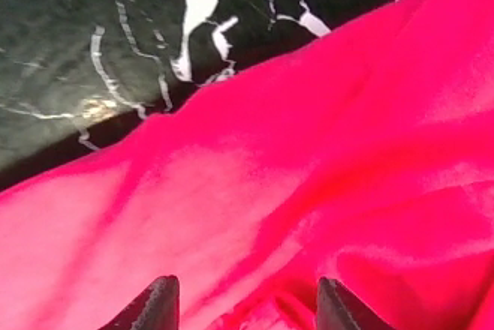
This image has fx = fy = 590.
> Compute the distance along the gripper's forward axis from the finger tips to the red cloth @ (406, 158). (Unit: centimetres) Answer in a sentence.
The fingertips would draw even with the red cloth @ (406, 158) after a forward move of 4.6 cm.
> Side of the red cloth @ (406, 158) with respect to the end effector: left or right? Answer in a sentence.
Horizontally, the red cloth @ (406, 158) is offset from the gripper to the right.
